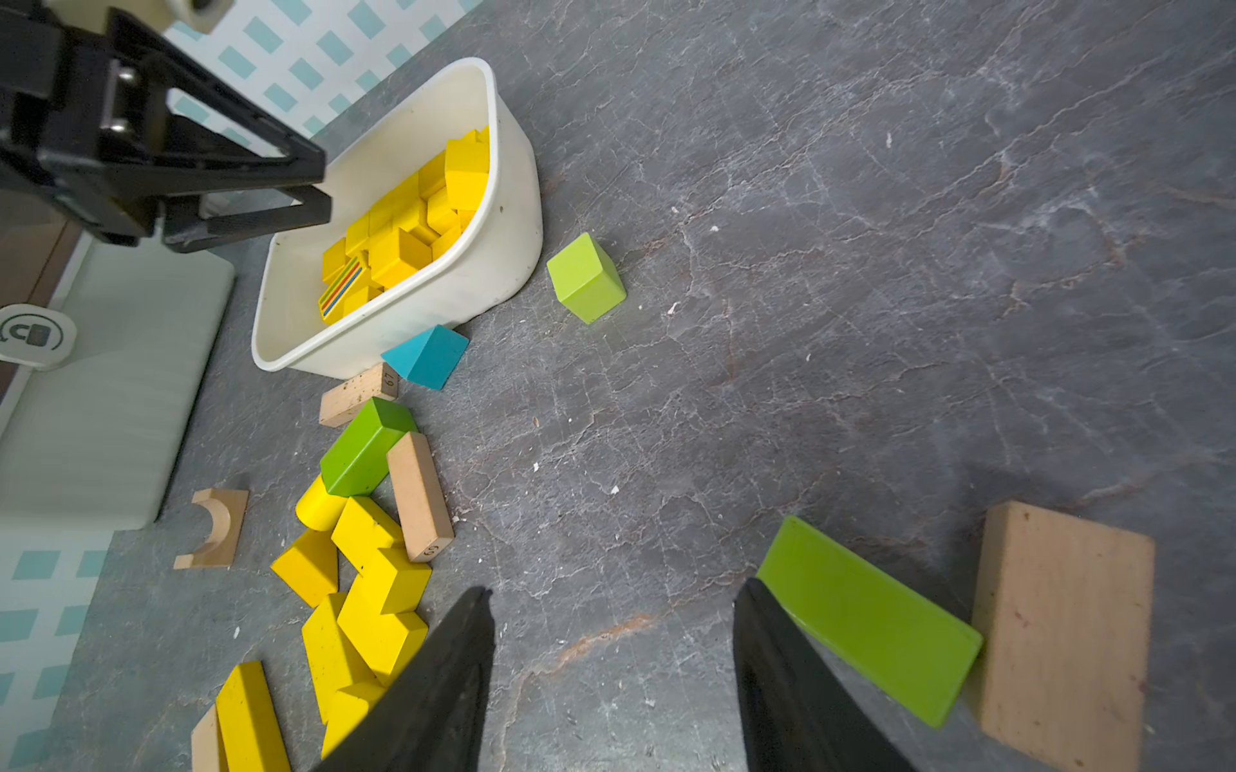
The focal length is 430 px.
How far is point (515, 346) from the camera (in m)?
0.287
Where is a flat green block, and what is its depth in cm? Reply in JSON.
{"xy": [869, 621], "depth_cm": 13.6}
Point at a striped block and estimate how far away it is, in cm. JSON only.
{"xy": [340, 288], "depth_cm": 36.3}
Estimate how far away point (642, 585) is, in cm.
20.1
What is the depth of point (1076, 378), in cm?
15.1
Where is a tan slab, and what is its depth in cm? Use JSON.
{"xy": [1063, 635], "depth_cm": 11.6}
